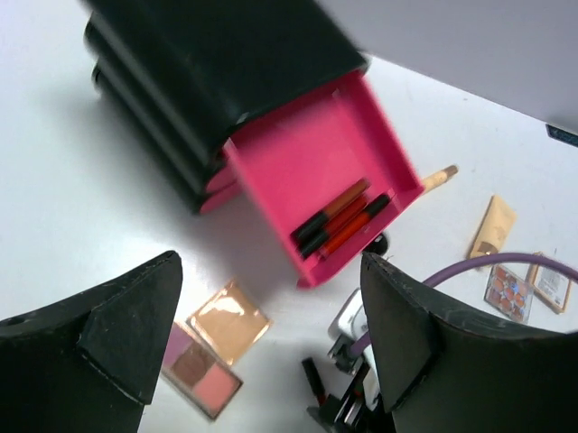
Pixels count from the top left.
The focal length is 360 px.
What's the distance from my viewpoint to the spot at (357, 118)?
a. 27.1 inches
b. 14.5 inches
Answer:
b
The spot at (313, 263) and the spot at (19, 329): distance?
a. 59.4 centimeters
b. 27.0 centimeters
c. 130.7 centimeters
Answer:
b
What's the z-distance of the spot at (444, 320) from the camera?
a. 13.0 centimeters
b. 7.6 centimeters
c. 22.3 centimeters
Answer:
b
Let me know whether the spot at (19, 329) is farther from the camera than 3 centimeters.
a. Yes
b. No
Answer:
a
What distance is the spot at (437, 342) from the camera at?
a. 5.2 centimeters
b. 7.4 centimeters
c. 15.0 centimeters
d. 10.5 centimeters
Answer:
b
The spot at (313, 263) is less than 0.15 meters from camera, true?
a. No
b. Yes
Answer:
a
